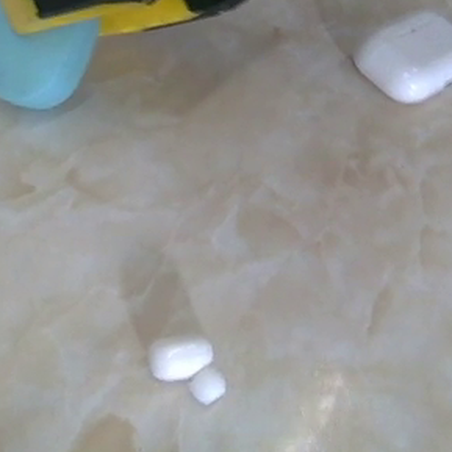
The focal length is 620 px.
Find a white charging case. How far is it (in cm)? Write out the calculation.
Position in the image: (421, 53)
Endpoints: (396, 22), (436, 93)
Apparent span = √((436 − 396)² + (93 − 22)²) = 81 px
Actual span ≈ 4.0 cm
Distance from the camera = focal length × actual span / apparent span = 620 × 4.0 / 81 = 30.6 cm
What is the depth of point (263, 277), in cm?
23.0
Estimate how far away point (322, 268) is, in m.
0.236
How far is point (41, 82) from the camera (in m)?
0.244
